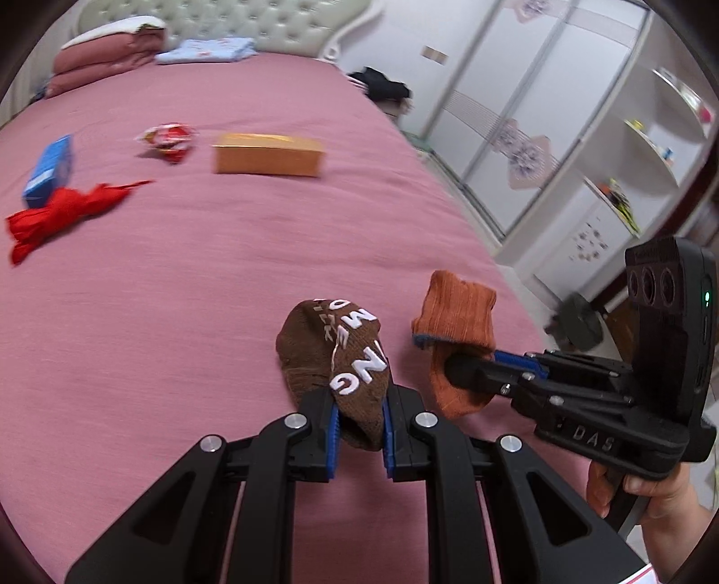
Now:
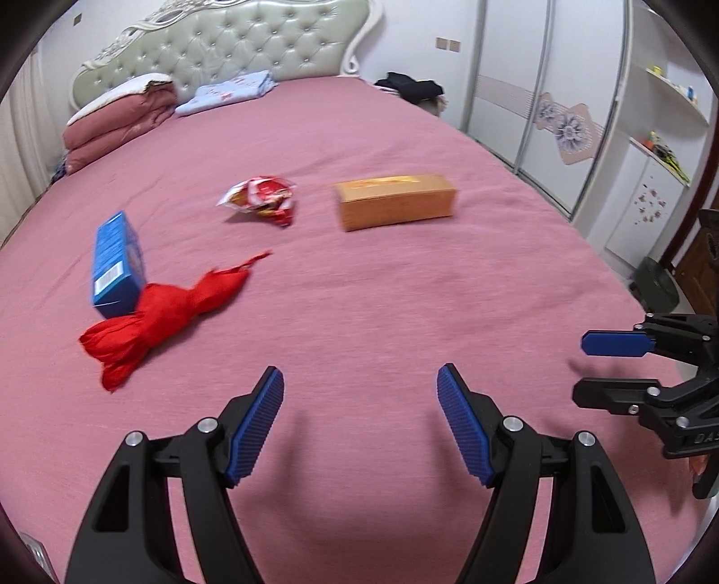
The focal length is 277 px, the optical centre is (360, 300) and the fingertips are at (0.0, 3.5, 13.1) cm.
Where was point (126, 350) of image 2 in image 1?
[31, 230]
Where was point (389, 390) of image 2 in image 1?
[179, 284]
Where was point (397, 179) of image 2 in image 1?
[275, 137]
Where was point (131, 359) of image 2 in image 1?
[34, 239]
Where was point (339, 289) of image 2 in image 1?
[186, 211]
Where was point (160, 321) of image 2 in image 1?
[58, 213]
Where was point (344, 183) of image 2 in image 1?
[228, 134]
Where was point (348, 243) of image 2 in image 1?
[213, 181]
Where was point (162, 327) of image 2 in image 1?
[58, 218]
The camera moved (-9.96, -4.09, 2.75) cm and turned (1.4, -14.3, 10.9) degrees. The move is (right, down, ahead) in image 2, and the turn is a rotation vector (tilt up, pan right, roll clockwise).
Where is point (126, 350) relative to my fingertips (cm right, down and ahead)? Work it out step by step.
In image 1: (31, 230)
Lens distortion: too large to triangulate
Depth ≈ 14.3 cm
Right of the camera ≈ -16.9 cm
Down from the camera ≈ 3.6 cm
Offset = (right, down, depth) − fingertips = (-16.9, 3.6, 14.3) − (0.0, 3.5, 13.1) = (-16.9, 0.1, 1.2) cm
Would closing now pinch that exact spot? no
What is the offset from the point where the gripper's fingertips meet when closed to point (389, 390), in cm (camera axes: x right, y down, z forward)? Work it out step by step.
In image 1: (179, 284)
Lens distortion: too large to triangulate
Depth ≈ 16.1 cm
Right of the camera ≈ 1.8 cm
Down from the camera ≈ 5.5 cm
Offset = (right, down, depth) − fingertips = (1.8, 5.5, 16.1) − (0.0, 3.5, 13.1) = (1.8, 2.0, 3.0) cm
Would closing now pinch that exact spot? no
